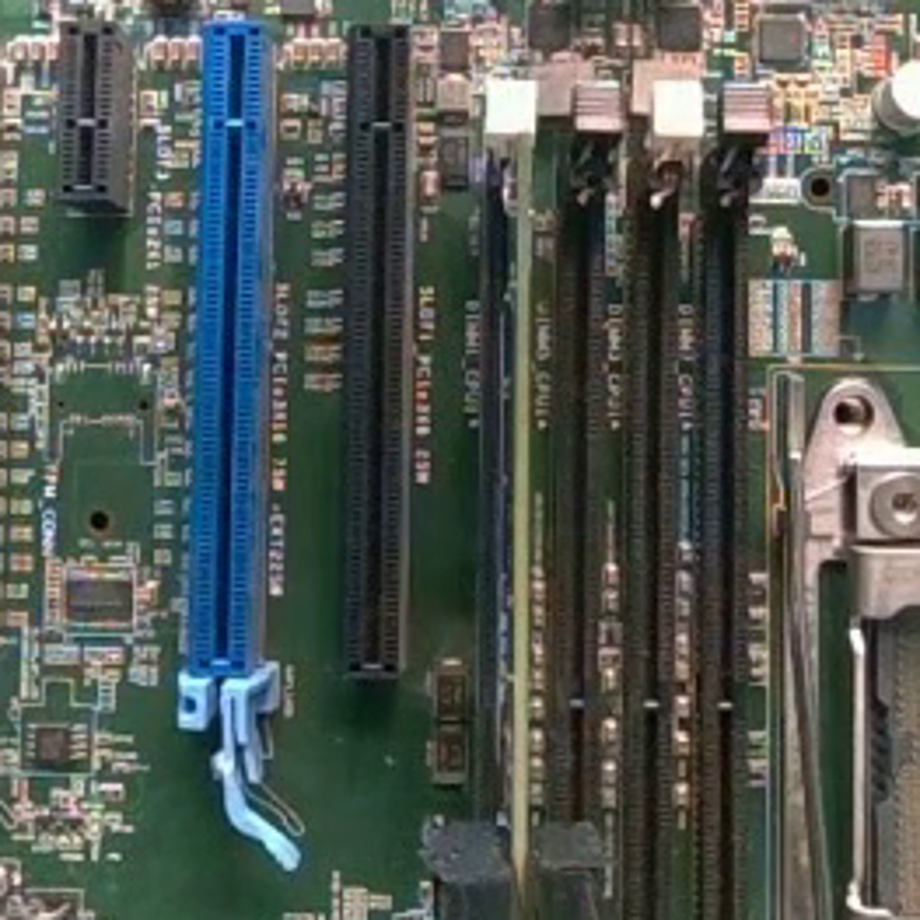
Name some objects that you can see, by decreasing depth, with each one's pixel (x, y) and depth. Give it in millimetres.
1. black expansion slot: [578, 376], 196 mm
2. black expansion slot: [96, 64], 194 mm
3. black expansion slot: [379, 61], 193 mm
4. blue expansion slot: [225, 680], 185 mm

